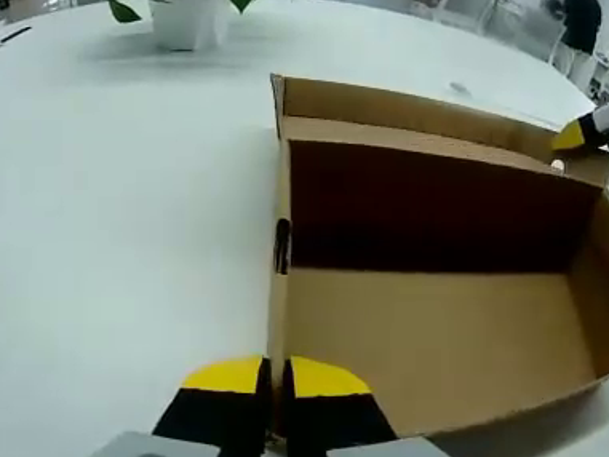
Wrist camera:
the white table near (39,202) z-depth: 245 millimeters
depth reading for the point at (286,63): 480 millimeters
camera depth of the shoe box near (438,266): 241 millimeters
